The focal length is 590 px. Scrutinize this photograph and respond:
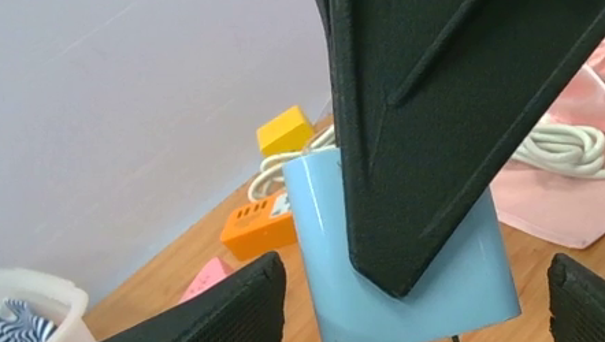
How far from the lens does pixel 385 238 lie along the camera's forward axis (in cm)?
10.8

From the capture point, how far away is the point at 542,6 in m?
0.108

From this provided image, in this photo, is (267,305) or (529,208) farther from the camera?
(529,208)

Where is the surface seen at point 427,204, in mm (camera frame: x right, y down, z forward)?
(23, 6, 108)

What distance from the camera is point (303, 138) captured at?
2.145 feet

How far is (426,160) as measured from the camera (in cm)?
10.9

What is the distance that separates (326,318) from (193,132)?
64.8 cm

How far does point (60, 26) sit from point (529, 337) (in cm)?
56.4

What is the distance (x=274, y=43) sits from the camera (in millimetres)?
759

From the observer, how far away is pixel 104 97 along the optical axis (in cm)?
70.4

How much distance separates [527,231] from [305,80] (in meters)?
0.442

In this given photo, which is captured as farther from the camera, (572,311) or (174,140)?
(174,140)

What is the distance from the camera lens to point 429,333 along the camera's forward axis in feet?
0.364

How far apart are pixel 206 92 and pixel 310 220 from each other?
0.641m

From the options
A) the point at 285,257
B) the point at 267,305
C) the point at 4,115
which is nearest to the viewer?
the point at 267,305

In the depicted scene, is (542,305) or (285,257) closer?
(542,305)

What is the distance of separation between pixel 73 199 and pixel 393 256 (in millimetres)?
665

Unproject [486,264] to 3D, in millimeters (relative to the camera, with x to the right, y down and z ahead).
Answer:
(36, 18, 111)

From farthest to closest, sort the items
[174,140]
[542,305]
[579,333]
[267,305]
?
[174,140], [542,305], [267,305], [579,333]

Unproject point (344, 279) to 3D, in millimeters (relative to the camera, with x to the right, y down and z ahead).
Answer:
(8, 21, 116)

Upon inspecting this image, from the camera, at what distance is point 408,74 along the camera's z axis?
0.362 feet

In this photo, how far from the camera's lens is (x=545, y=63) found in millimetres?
107
